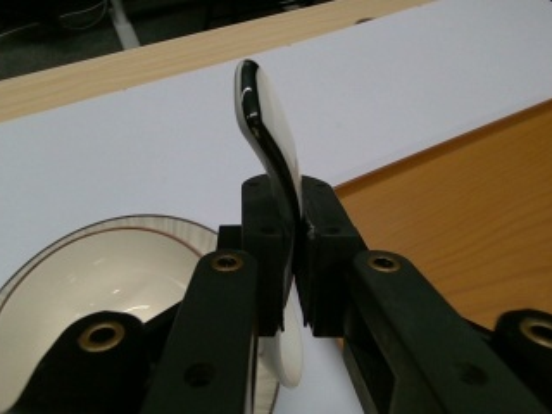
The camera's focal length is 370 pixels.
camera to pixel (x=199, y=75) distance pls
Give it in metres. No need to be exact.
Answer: I'd estimate 0.39m.
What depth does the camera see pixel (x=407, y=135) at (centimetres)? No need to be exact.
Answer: Roughly 36cm from the viewpoint.
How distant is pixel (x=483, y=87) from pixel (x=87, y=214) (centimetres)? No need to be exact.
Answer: ~42cm
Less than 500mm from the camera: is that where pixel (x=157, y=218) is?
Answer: yes
